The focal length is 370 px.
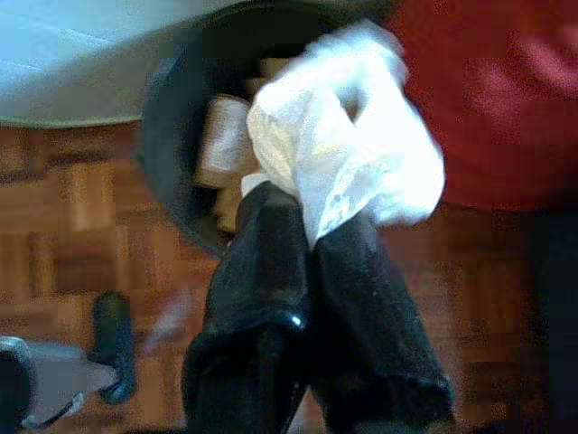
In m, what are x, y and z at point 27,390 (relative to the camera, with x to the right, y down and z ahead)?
(-0.260, 0.176, 0.366)

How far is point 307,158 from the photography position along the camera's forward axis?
7.1 centimetres

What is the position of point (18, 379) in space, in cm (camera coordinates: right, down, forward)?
(-26.2, 16.1, 35.6)

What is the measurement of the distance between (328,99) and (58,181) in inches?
30.45

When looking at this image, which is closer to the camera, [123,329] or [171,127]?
[171,127]

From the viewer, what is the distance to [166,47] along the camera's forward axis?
425 mm

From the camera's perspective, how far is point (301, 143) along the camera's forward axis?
0.073m

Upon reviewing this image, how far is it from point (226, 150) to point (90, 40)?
0.656ft

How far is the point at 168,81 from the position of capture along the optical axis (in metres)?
0.402

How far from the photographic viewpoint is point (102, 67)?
457 mm

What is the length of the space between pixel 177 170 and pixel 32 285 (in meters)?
0.456

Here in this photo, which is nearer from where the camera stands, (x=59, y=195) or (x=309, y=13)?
(x=309, y=13)

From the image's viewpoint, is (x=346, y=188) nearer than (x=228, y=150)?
Yes

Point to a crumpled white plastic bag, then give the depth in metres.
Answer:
[348, 148], 0.069 metres

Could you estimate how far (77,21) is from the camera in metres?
0.355

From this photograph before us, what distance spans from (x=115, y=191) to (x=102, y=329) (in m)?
0.256

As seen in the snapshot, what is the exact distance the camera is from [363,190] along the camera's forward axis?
6.9 cm

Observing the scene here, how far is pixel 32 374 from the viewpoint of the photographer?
37.7 cm
